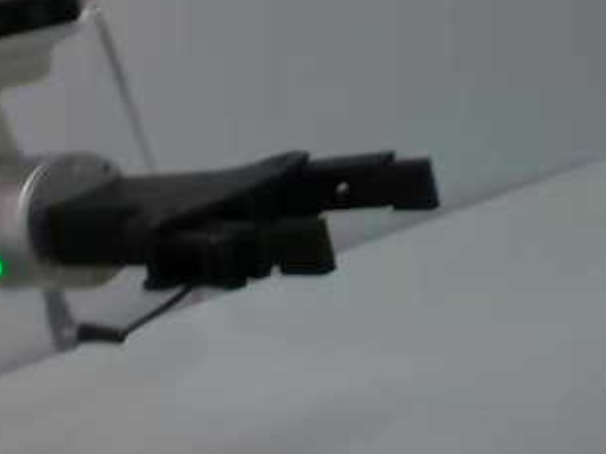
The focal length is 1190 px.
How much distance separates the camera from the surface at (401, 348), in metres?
0.713 m.
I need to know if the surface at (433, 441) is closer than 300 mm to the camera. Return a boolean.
False
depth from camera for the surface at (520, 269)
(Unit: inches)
30.6 in.
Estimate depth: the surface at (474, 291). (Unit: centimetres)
76.7 cm.
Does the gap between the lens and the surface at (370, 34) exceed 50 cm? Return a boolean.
True
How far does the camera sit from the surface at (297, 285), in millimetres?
880 mm.
